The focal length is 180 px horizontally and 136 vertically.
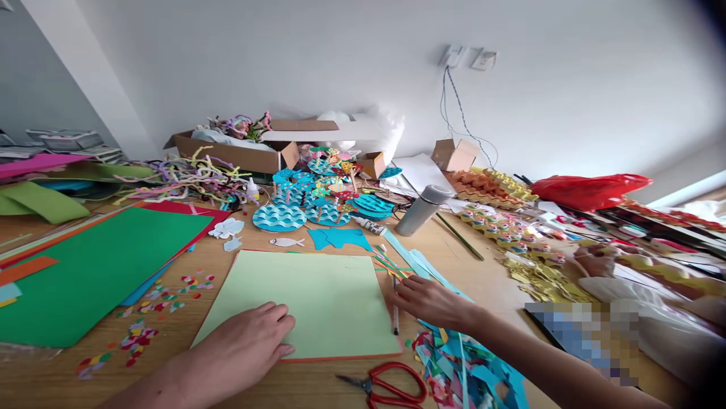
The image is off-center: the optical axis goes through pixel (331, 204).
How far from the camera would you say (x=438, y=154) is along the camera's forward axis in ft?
3.378

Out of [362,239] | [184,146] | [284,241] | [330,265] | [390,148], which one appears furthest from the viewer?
[390,148]

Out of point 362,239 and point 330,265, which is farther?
point 362,239

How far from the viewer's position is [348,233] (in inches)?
19.59

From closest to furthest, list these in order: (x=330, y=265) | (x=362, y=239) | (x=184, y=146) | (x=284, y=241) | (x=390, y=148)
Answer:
(x=330, y=265), (x=284, y=241), (x=362, y=239), (x=184, y=146), (x=390, y=148)

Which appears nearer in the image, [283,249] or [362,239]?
[283,249]

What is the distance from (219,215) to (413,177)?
808mm

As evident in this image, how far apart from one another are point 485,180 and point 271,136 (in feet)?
3.294

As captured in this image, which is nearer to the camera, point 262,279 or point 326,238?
point 262,279

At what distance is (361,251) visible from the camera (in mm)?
449

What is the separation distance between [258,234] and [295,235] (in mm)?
92

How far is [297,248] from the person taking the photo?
1.402 feet

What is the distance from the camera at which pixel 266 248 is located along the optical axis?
41.6cm

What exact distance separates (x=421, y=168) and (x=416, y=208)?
20.85 inches

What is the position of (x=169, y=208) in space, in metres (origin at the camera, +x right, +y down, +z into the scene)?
(-0.421, 0.015, 0.461)

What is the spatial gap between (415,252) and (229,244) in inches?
18.37

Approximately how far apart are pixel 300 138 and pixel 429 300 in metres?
0.752

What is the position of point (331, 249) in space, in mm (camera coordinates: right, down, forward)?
(-1, 151, 440)

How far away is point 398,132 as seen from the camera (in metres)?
0.904

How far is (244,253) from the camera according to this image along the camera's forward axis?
1.281 ft

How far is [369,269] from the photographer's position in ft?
1.319

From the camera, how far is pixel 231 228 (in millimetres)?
440

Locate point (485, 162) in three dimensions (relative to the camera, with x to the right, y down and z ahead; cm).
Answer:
(103.3, -36.3, 118.8)
